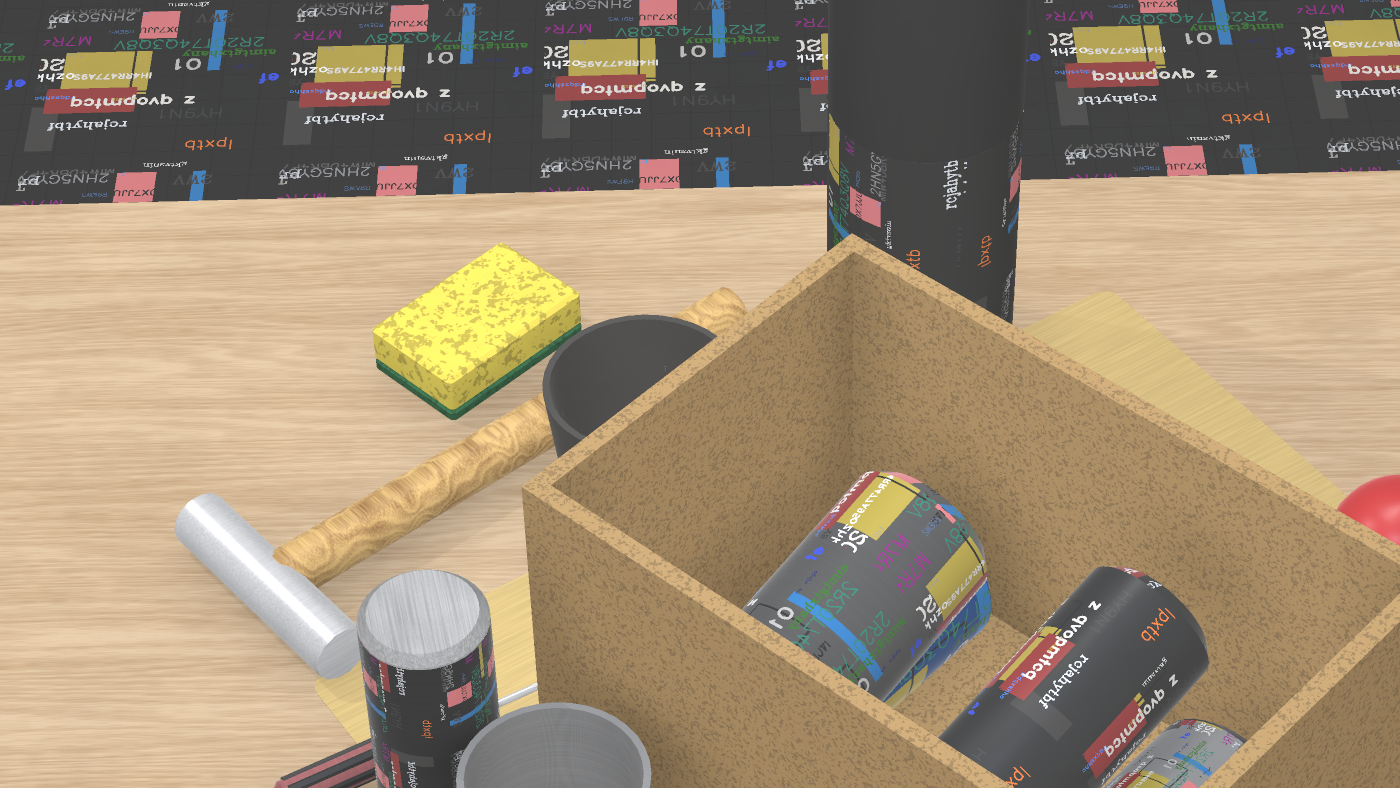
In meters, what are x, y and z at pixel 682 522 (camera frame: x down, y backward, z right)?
(0.054, -1.497, -0.007)

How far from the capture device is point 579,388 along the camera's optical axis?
5.126 feet

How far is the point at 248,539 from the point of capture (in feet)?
5.20

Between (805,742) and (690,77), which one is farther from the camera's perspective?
(690,77)

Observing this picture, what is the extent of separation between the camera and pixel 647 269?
1749 mm

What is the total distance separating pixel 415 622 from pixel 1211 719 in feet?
1.14

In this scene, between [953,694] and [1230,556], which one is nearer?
[1230,556]

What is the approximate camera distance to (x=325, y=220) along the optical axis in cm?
178.1

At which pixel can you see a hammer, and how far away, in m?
(373, 522), 1.596 m

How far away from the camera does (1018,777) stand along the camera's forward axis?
1.37 metres

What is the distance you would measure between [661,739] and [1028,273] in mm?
404

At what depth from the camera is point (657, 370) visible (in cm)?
157.3

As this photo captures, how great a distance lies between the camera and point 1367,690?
1.35 metres

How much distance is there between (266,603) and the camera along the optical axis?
1.56 meters

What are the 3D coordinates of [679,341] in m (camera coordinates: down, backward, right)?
(-0.023, -1.560, -0.009)

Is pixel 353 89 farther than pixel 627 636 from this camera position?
Yes

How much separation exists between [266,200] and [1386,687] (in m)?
0.68

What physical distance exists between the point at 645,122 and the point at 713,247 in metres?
1.42
